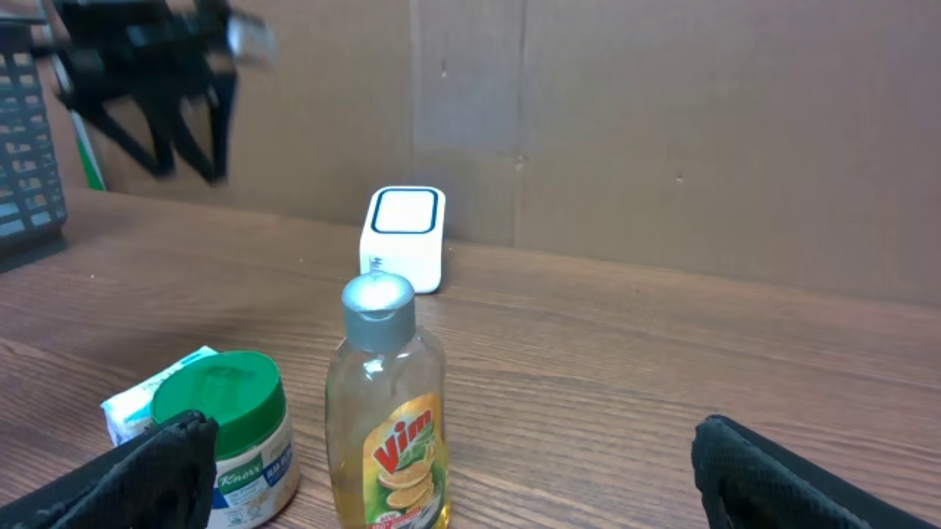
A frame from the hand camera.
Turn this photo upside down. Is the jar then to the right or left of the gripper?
right

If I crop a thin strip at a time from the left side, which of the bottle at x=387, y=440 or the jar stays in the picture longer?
the bottle

